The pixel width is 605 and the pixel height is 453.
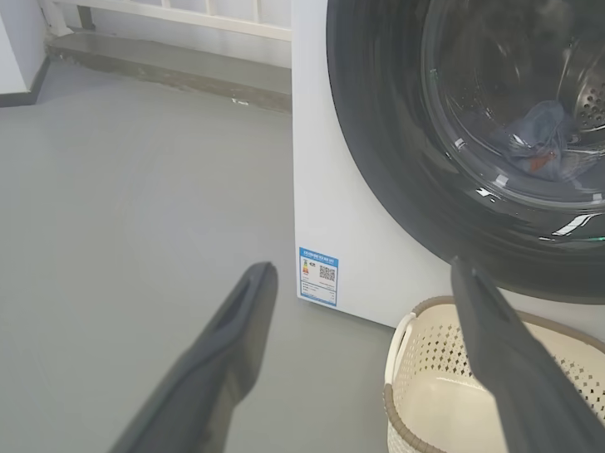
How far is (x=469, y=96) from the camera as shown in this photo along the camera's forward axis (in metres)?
0.456

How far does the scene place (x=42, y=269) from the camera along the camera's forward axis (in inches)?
30.97

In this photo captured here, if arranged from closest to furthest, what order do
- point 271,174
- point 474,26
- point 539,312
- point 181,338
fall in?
point 474,26 → point 539,312 → point 181,338 → point 271,174

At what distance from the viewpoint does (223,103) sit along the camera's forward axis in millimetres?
1357

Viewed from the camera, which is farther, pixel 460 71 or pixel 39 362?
pixel 39 362

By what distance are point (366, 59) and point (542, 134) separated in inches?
8.85

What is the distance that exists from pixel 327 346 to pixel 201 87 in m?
1.013

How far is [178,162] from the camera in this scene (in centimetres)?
108.9

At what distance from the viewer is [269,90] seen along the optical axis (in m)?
1.274

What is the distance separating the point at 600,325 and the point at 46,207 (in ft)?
3.395

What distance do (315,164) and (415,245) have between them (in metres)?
0.187

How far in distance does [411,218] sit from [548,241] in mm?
173

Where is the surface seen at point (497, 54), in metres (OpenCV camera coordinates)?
(0.214, -0.193, 0.420)

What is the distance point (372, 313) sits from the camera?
698mm

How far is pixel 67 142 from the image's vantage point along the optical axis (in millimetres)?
1146

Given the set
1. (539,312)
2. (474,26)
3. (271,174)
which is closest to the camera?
(474,26)

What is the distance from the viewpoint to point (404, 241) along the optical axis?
586mm

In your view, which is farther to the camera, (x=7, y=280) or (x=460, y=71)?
(x=7, y=280)

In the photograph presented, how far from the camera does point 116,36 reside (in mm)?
1586

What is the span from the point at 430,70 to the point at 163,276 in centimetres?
57.8

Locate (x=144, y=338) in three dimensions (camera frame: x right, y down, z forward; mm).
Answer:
(-238, 172, 673)

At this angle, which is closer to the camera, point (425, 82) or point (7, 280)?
point (425, 82)

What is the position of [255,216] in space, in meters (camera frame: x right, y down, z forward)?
(-0.100, -0.021, 0.931)
